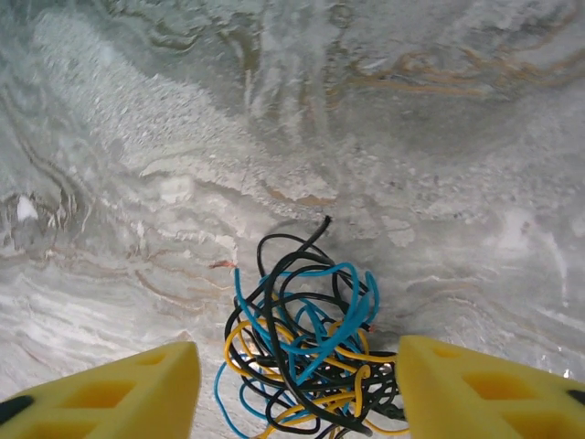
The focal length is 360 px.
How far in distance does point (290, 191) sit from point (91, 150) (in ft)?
0.449

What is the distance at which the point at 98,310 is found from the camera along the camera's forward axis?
238 mm

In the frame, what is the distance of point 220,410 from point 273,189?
0.135 m

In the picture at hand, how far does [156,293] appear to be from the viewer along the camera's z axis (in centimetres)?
21.8

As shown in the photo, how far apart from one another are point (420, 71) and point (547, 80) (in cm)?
4.8

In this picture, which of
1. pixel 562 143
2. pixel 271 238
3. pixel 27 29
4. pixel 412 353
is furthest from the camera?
pixel 27 29

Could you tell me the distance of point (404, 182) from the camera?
0.160 meters

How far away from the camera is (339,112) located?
6.57 inches

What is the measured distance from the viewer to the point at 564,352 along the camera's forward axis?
145 mm

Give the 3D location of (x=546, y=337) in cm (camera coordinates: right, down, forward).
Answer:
(10.5, 4.9, 14.7)

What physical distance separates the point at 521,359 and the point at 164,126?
21.1cm

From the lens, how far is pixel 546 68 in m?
0.137

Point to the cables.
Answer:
(310,347)

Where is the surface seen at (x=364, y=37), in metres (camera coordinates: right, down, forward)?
(0.032, -0.082, 0.159)

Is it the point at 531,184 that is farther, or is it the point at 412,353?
the point at 531,184

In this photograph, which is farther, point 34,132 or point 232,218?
point 34,132

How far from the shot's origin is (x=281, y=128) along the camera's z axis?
178mm

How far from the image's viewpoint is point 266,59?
0.579ft
